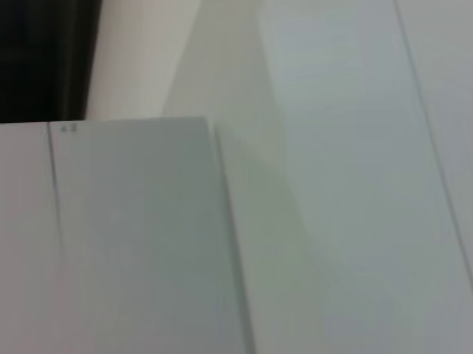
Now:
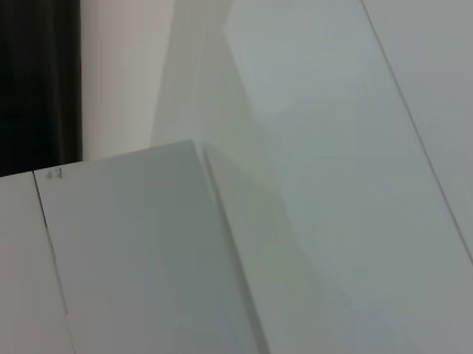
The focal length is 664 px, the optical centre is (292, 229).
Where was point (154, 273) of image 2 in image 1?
[152, 237]
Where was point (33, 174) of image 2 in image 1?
[48, 126]
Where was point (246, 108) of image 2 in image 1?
[268, 92]
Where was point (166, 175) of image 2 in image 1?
[176, 145]
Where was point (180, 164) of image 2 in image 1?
[191, 137]
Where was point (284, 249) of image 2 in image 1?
[283, 229]
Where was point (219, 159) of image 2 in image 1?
[231, 138]
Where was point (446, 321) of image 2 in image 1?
[430, 308]
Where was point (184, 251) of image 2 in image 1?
[183, 220]
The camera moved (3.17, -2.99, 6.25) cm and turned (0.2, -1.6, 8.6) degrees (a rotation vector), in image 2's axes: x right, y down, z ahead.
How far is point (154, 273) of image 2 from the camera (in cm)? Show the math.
In image 1: (152, 237)
Lens distortion: small
With the camera's turn undone = (152, 237) rotated by (-0.2, 1.6, -8.6) degrees = (174, 259)
Disparity in x = 174 - 154 = 20 px
Pixels from centre = 174 - 292 = -118 px
Depth = (focal length · move right - pixels from centre · move ahead) / disparity = (664 · 3.17 - (-118) · 6.25) / 20 = (2104.88 - (-737.5)) / 20 = 2842.38 / 20 = 142.1 cm
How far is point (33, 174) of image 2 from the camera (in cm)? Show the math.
In image 1: (48, 126)
Lens distortion: small
With the camera's turn undone = (48, 126) rotated by (-0.2, 1.6, -8.6) degrees = (57, 165)
Disparity in x = 57 - 33 = 24 px
Pixels from centre = 57 - 292 = -235 px
Depth = (focal length · move right - pixels from centre · move ahead) / disparity = (664 · 3.17 - (-235) · 6.25) / 24 = (2104.88 - (-1468.75)) / 24 = 3573.63 / 24 = 148.9 cm
